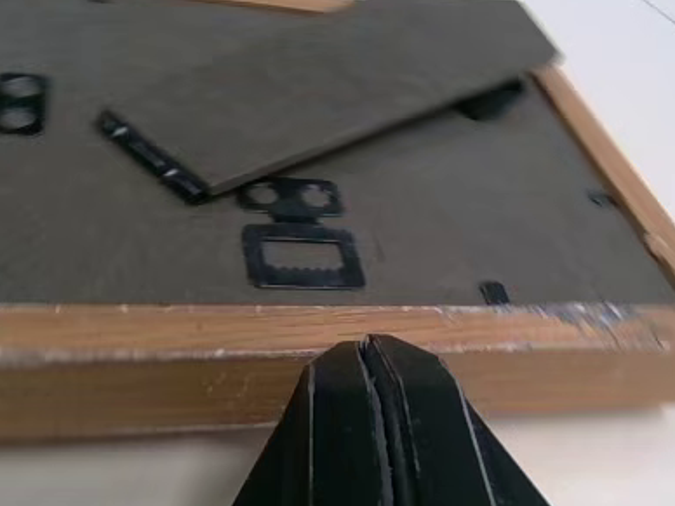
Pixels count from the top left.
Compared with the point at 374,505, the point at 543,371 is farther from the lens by 6.5 cm.
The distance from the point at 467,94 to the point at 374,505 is 12.8 cm.
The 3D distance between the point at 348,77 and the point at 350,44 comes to 1.7 cm.
